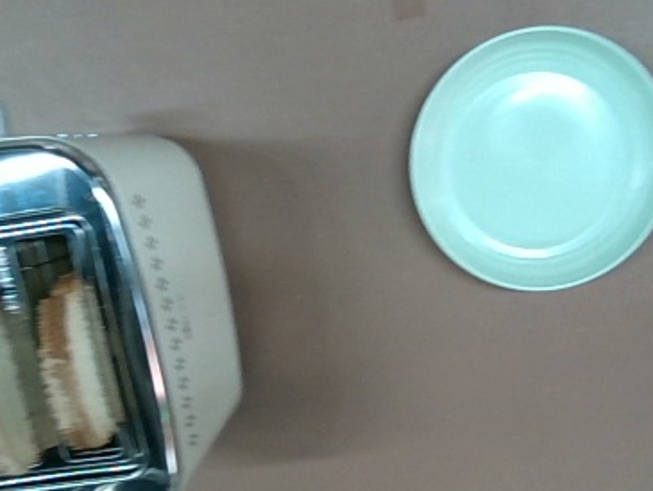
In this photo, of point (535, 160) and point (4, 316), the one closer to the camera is point (4, 316).
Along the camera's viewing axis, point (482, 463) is 59 cm out.
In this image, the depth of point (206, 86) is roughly 57 cm.
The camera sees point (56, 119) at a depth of 59 cm.
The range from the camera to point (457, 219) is 55 cm.
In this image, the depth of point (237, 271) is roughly 59 cm.
